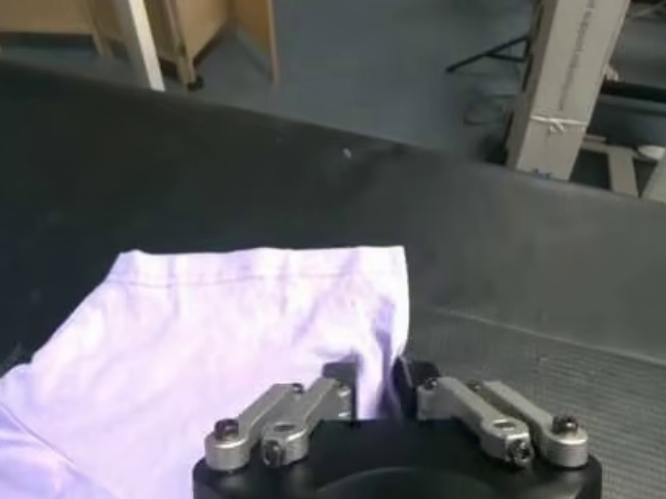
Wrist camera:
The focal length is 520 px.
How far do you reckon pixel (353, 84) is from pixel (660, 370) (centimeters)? ~195.7 cm
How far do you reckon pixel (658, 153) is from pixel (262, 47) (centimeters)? ~153.9 cm
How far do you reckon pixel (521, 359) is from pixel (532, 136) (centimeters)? ~90.8 cm
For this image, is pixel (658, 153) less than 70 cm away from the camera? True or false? false
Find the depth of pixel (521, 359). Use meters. ~0.231 m
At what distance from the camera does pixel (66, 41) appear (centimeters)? ~219.2 cm
